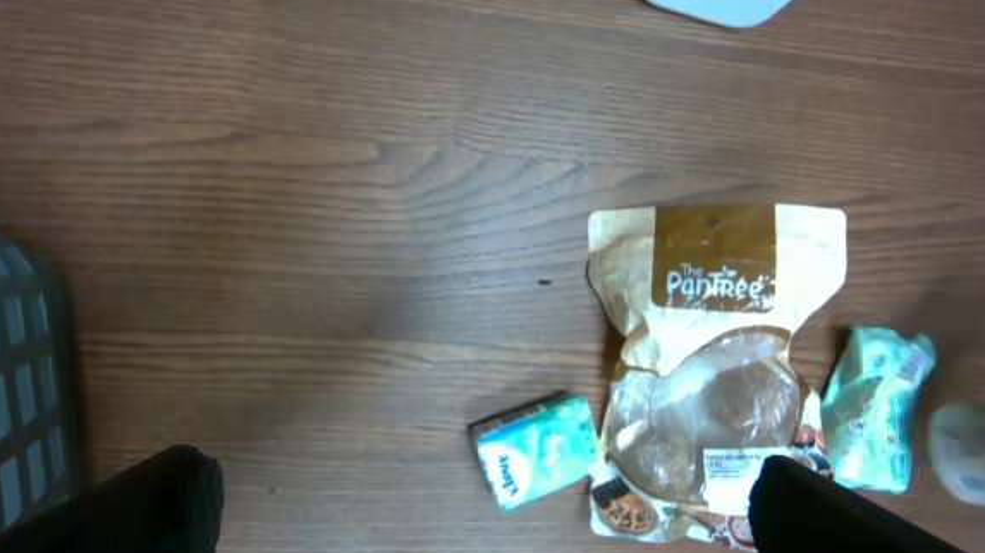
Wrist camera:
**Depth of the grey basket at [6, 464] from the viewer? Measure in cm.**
23.3 cm.

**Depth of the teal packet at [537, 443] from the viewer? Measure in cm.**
34.7 cm.

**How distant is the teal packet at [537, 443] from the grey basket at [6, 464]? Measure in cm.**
The distance is about 26.3 cm.

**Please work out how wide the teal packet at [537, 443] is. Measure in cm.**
Around 7.5 cm, I'd say.

